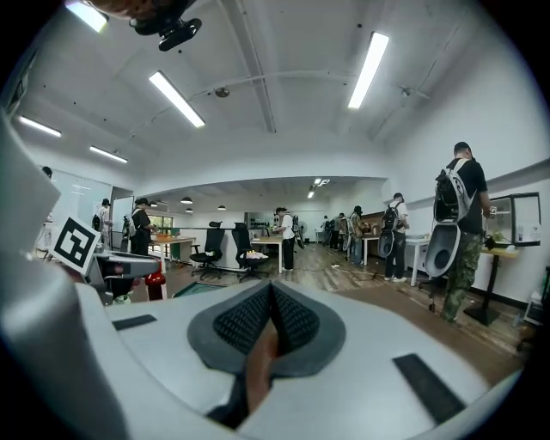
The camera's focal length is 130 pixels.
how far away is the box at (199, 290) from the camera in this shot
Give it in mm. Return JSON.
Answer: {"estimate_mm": 378}
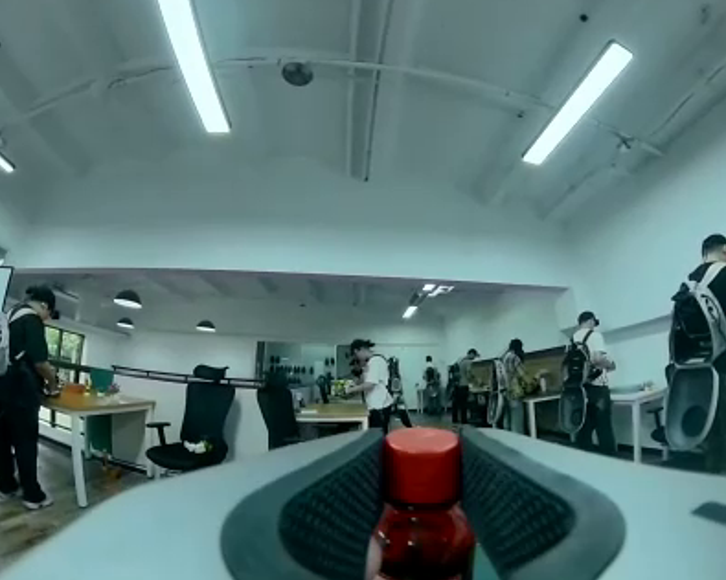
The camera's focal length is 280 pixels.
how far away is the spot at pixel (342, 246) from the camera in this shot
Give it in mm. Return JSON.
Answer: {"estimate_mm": 3039}
